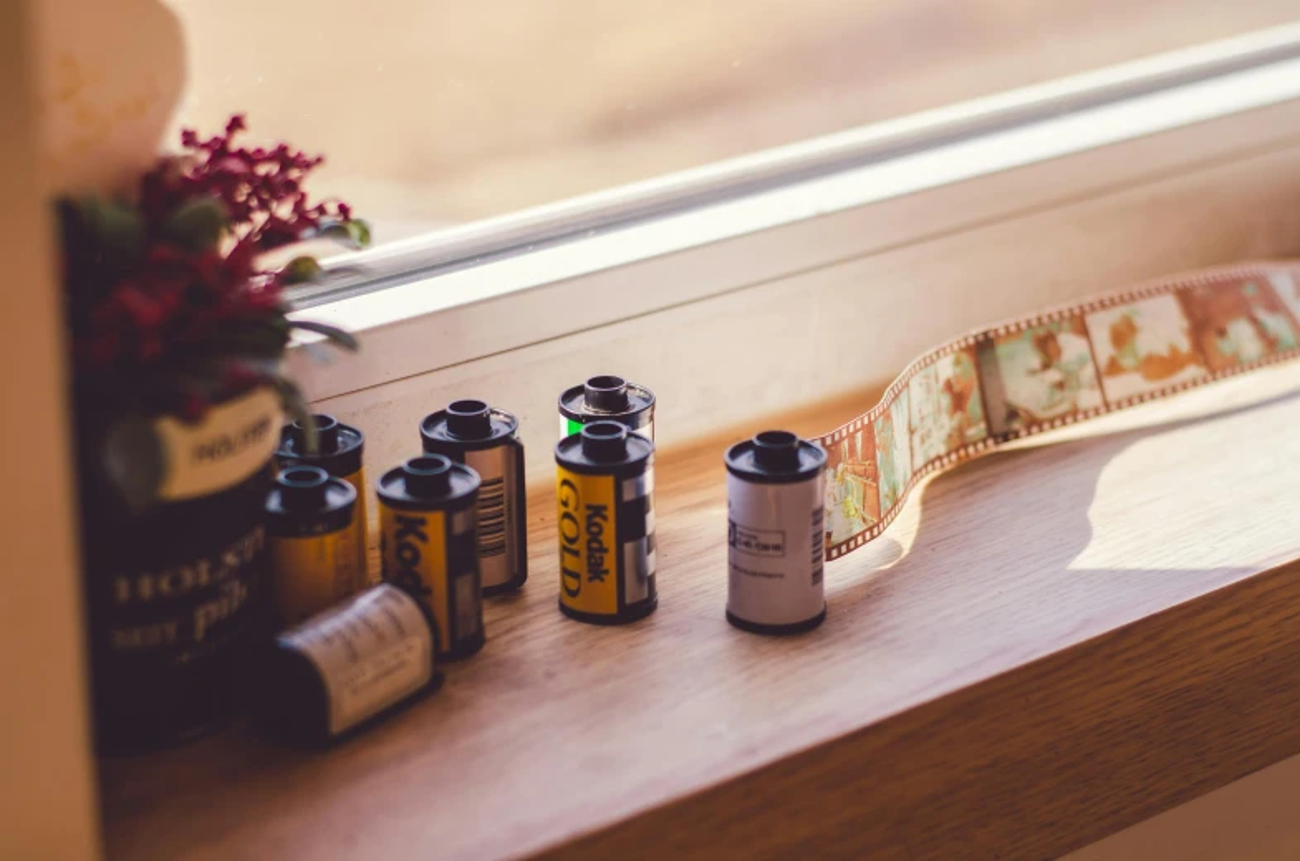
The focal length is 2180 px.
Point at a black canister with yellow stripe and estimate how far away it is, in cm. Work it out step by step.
Pixel: (606, 524)
Edges: (603, 423), (608, 623)
Size in pixels = sqrt((608 - 603)^2 + (623 - 423)^2) = 200 px
True size ≈ 5.0 cm
Depth = focal length * true size / size in pixels = 2180 * 5.0 / 200 = 54.5 cm
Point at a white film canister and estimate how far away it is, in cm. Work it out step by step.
Pixel: (775, 533)
Edges: (775, 431), (775, 633)
Size in pixels = 633 - 431 = 202 px
True size ≈ 5.0 cm
Depth = focal length * true size / size in pixels = 2180 * 5.0 / 202 = 54.0 cm
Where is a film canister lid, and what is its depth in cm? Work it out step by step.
Pixel: (428, 482)
Edges: (376, 489), (477, 477)
Size in pixels = sqrt((477 - 376)^2 + (489 - 477)^2) = 102 px
True size ≈ 2.5 cm
Depth = focal length * true size / size in pixels = 2180 * 2.5 / 102 = 53.4 cm
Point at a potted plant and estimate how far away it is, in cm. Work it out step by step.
Pixel: (182, 419)
Edges: (148, 747), (237, 116)
Size in pixels = sqrt((237 - 148)^2 + (747 - 116)^2) = 637 px
True size ≈ 13.7 cm
Depth = focal length * true size / size in pixels = 2180 * 13.7 / 637 = 46.9 cm
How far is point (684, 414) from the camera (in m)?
0.665
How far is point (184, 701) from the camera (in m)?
0.494
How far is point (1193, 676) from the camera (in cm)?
56.2
